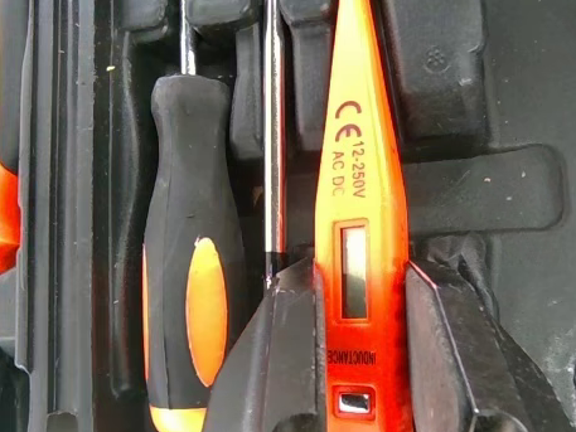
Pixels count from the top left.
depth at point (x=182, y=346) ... 10.4 centimeters.
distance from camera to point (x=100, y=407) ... 10.7 centimeters.
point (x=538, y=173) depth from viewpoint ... 10.7 centimeters.
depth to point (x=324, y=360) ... 6.7 centimeters.
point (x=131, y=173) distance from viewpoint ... 11.6 centimeters.
